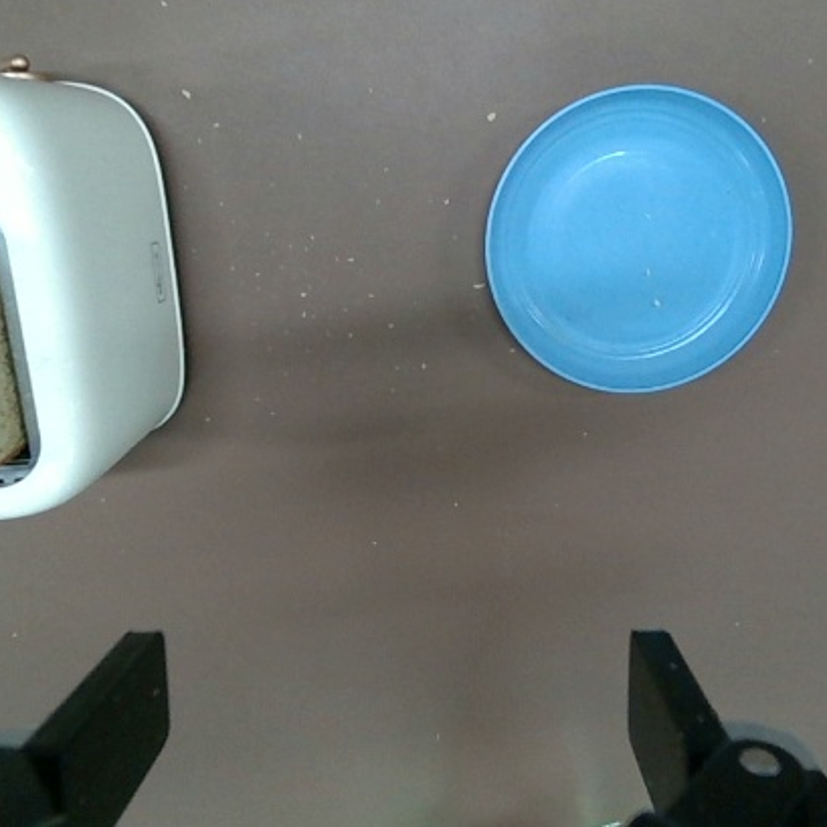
If something struck the toaster near [29, 158] on its left as seen in the photo, would the toaster near [29, 158] move toward the middle or the edge of the frame?
Answer:
the middle
If this photo were printed as a transparency, would the toaster near [29, 158] appear on the right or left when viewed face-up?
Answer:
left
Pushing it toward the image centre, which direction does the blue plate near [639, 215] go: left or right?
Answer:
left
